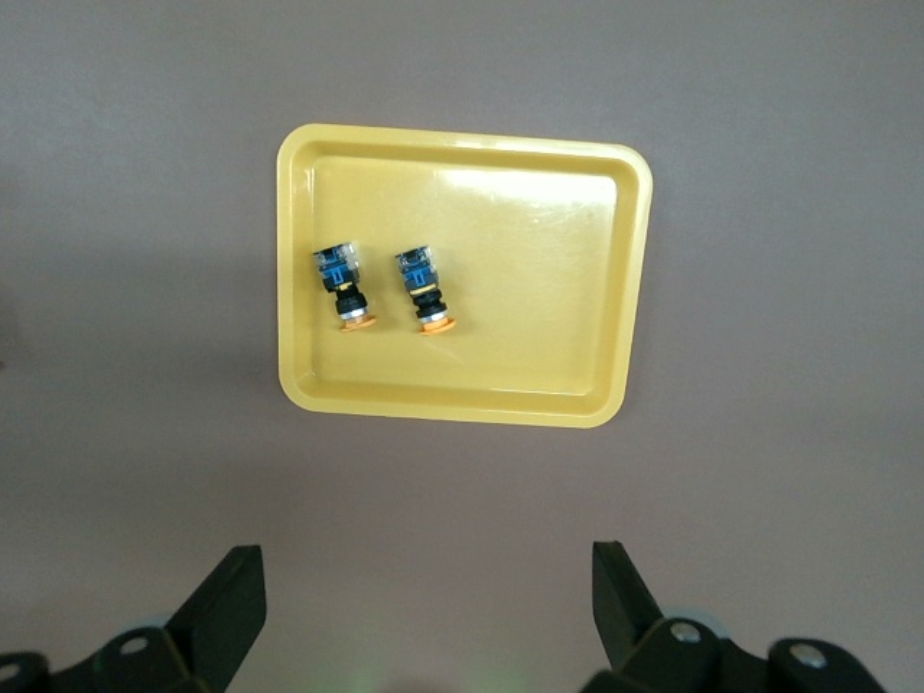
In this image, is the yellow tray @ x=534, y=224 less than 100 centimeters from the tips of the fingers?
yes
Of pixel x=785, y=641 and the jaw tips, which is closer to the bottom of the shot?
pixel x=785, y=641
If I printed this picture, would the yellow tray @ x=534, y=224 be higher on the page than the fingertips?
yes
